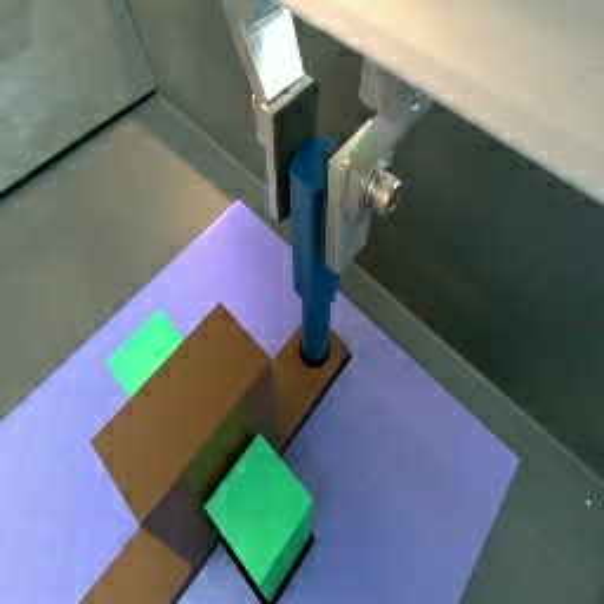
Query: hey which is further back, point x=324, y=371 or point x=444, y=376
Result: I think point x=444, y=376.
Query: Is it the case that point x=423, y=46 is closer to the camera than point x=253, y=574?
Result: yep
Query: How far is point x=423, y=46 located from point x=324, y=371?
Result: 16.0 centimetres
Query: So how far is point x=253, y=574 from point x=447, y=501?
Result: Best guess: 11.1 centimetres.
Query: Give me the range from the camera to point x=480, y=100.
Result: 6.5 centimetres.
